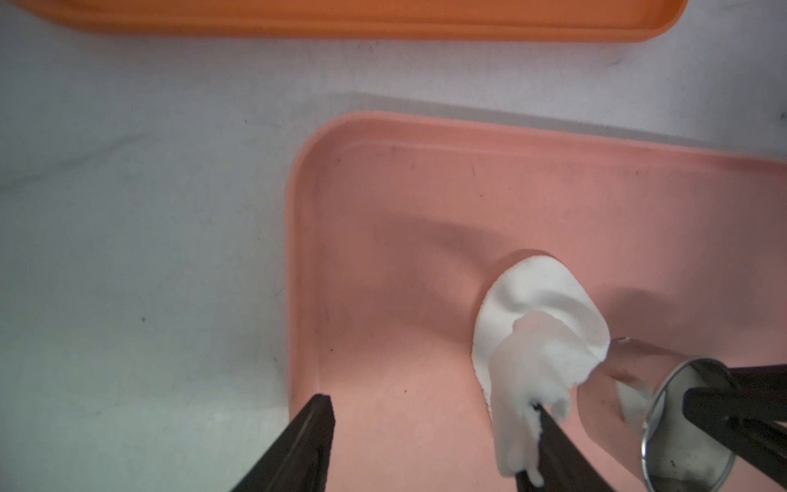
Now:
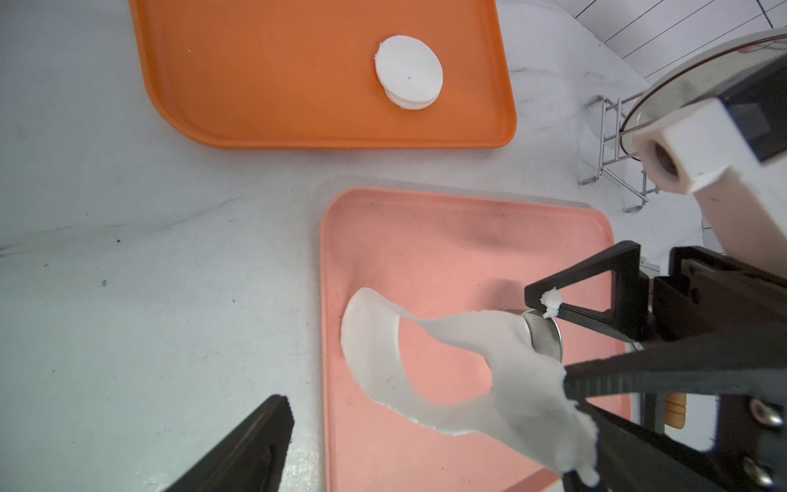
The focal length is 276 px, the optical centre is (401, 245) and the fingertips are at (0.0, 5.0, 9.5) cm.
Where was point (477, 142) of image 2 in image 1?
[605, 30]
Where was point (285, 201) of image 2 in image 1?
[229, 138]
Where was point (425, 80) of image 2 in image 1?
out of view
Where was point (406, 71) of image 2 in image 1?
out of view
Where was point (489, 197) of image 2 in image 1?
[618, 139]
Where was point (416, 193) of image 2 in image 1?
[479, 128]
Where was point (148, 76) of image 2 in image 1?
out of view
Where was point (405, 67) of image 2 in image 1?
out of view
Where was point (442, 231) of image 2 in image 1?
[523, 202]
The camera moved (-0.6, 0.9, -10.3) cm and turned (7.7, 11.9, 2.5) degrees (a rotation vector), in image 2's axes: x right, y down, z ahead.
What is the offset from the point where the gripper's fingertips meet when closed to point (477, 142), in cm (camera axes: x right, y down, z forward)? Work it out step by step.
In image 1: (605, 30)
Lens distortion: small
Corrected for the turn = (605, 30) rotated by (-7.7, -11.9, -2.5) degrees = (508, 97)
Disparity in y = 97 − 142 = -45 px
Pixels from centre = 97 − 245 = -148 px
Depth = (focal length × move down − pixels from centre × move ahead) / disparity = (276 × 0.9 − (-148) × (-10.3)) / (-45) = (248.4 − 1524.4) / (-45) = -1276 / (-45) = 28.4 cm
Right of the camera ≈ 7.8 cm
Down from the camera ≈ -9.9 cm
From the fingertips = (right, down, depth) − fingertips = (7.8, -9.9, 28.4) − (0.0, 5.0, 9.5) = (7.8, -14.9, 18.9) cm
Between the fingers? no
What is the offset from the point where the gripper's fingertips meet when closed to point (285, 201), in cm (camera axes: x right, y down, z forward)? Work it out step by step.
In image 1: (229, 138)
Lens distortion: small
Corrected for the turn = (229, 138) rotated by (-7.7, -11.9, -2.5) degrees = (142, 174)
Disparity in x = 142 − 285 = -143 px
Pixels from centre = 142 − 401 = -259 px
Depth = (focal length × move right − pixels from centre × move ahead) / disparity = (276 × (-0.6) − (-259) × (-10.3)) / (-143) = (-165.6 − 2667.7) / (-143) = -2833.3 / (-143) = 19.8 cm
Right of the camera ≈ -8.5 cm
Down from the camera ≈ -3.0 cm
From the fingertips = (right, down, depth) − fingertips = (-8.5, -3.0, 19.8) − (0.0, 5.0, 9.5) = (-8.5, -8.0, 10.3) cm
Between the fingers? no
